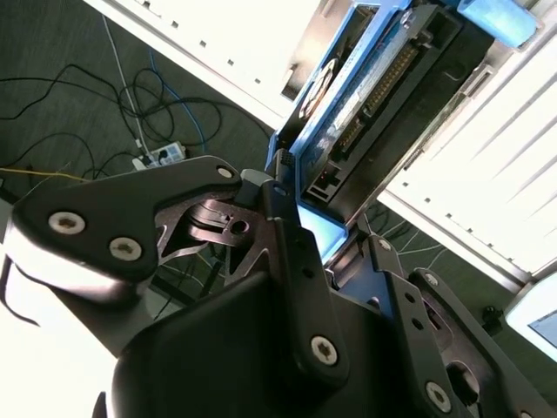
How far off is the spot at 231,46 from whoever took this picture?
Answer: around 40.8 cm
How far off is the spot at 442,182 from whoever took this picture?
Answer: around 45.3 cm
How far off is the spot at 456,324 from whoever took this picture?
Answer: around 10.7 cm
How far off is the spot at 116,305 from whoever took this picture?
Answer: around 6.7 cm
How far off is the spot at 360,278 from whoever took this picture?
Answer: around 11.8 cm
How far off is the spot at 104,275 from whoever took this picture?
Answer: around 6.3 cm
